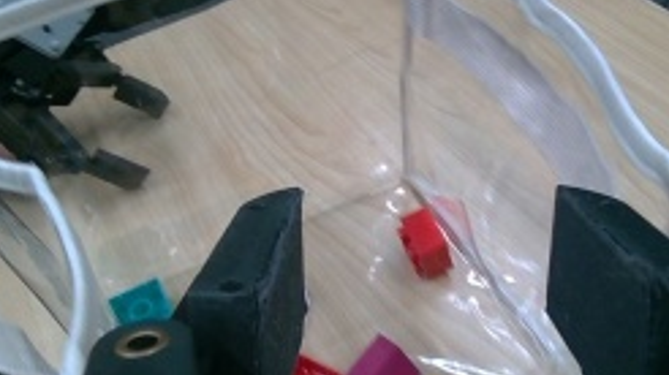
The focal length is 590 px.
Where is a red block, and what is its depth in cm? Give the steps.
Pixel: (420, 232)
Edge pixels: (411, 216), (439, 272)
Span in the image = √((439 - 411)² + (272 - 216)²) = 63 px
Real span ≈ 3.9 cm
Depth = focal length · real span / span in the image = 590 · 3.9 / 63 = 36.5 cm
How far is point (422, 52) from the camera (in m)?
0.356
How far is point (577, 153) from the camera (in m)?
0.239
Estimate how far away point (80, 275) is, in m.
0.147
